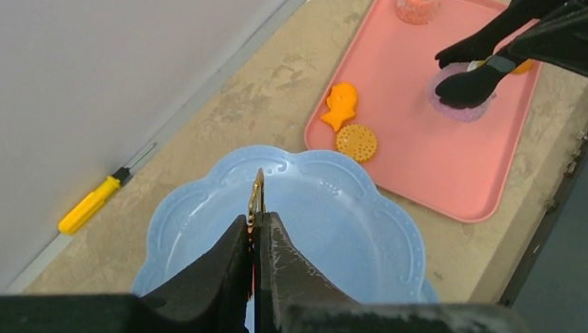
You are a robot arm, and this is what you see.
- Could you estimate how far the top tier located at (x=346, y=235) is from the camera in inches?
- 9.1 in.
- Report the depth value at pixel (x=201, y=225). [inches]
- 9.4 in.
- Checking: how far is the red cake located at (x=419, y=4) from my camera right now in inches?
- 20.3 in.
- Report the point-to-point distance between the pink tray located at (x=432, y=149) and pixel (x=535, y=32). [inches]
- 8.4 in.
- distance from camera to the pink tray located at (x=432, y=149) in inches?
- 18.5 in.
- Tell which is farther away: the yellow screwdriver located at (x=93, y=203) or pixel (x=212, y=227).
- The yellow screwdriver located at (x=93, y=203).
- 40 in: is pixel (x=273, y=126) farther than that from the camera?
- No.
